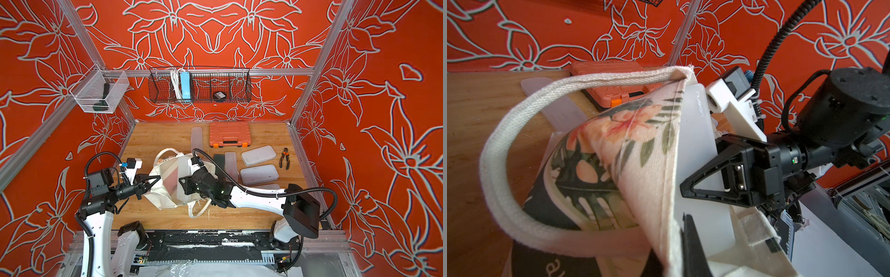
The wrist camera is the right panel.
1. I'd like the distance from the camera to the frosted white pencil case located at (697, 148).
Roughly 0.196 m.
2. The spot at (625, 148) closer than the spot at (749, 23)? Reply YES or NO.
YES.
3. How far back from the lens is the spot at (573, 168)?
Roughly 0.136 m.
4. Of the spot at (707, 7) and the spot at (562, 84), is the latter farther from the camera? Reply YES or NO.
NO.
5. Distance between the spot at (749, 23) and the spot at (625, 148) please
Roughly 0.845 m.
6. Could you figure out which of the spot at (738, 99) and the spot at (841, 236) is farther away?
The spot at (841, 236).
